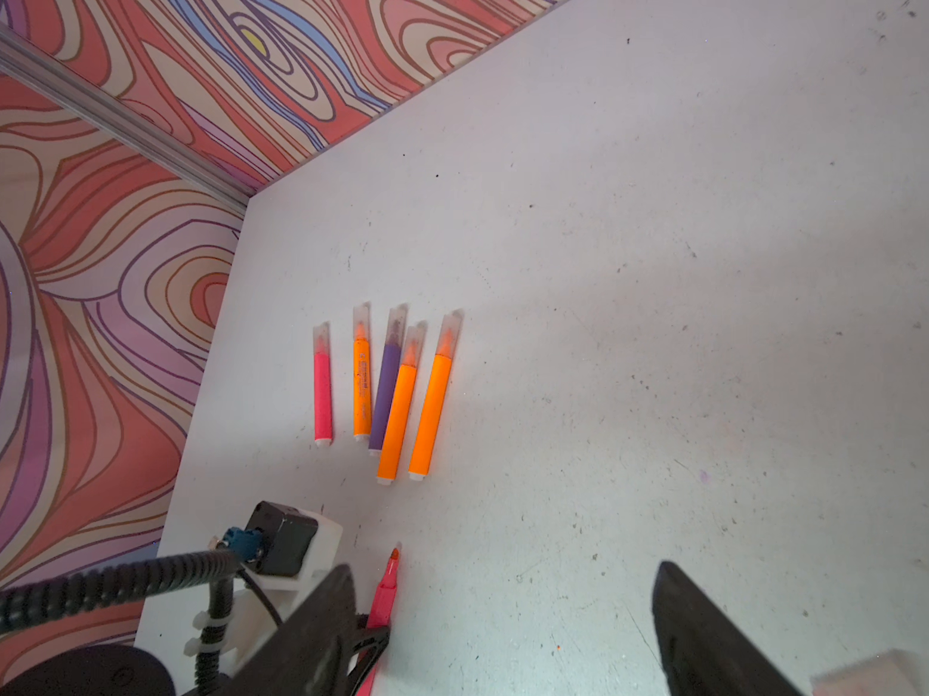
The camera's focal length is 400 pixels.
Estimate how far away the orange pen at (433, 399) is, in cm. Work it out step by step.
True size ~ 13.7 cm
Edge pixels: (416, 479), (453, 312)
Size in pixels = sqrt((453 - 416)**2 + (479 - 312)**2) = 171 px
Depth = focal length * true size / size in pixels = 400 * 13.7 / 171 = 32.0 cm
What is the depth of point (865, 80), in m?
0.243
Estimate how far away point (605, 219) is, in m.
0.312
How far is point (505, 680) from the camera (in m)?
0.255
